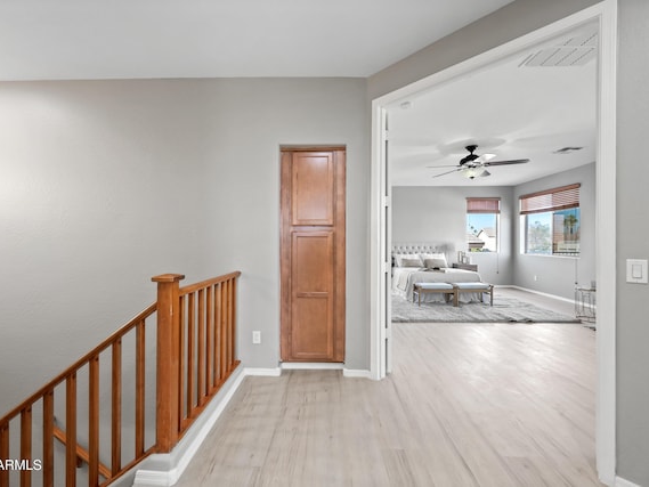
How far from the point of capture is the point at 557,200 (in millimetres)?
6904

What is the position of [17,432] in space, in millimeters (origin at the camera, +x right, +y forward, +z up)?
(-2920, 3092, -1803)

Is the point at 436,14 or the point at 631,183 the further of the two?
the point at 436,14

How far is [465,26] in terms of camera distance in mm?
2188

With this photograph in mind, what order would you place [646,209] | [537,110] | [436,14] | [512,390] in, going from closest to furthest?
[646,209] < [436,14] < [512,390] < [537,110]

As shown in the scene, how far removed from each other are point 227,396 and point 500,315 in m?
4.35

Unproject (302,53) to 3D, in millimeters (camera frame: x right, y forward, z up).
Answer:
(-168, 2520, 1480)

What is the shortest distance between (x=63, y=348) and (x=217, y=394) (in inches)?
70.5

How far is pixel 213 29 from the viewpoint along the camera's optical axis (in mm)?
2260

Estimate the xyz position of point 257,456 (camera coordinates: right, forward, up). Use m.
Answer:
(-0.36, 1.76, -1.16)

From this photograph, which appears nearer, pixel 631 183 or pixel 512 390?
pixel 631 183

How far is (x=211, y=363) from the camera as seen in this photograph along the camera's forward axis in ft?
8.78

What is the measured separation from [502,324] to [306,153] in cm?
374

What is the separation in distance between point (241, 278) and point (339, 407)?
134 centimetres

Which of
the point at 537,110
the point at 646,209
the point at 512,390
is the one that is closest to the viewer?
the point at 646,209

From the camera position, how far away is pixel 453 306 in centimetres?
570

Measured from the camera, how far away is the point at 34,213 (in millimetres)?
2972

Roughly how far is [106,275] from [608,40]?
12.6 ft

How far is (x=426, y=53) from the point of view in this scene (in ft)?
7.99

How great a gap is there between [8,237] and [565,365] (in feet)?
17.5

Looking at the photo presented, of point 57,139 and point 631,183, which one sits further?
point 57,139

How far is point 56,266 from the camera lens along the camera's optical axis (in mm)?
2970

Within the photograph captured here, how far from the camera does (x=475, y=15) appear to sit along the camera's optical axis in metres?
2.08
